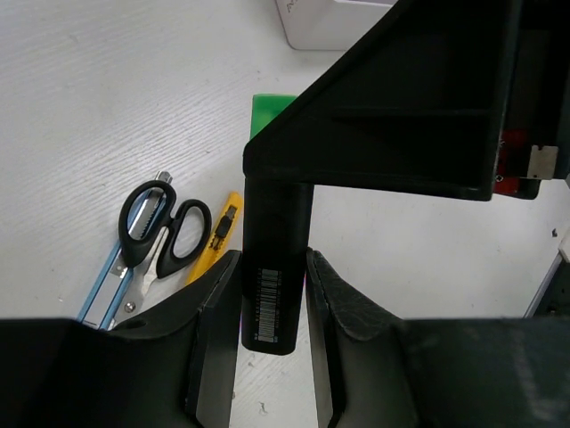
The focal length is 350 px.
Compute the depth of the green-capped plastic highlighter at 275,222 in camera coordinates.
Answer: 13.1 cm
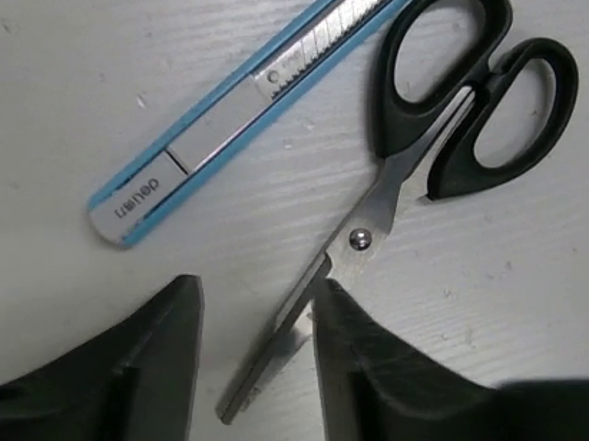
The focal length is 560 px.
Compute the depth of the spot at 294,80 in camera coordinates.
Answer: 16.9 cm
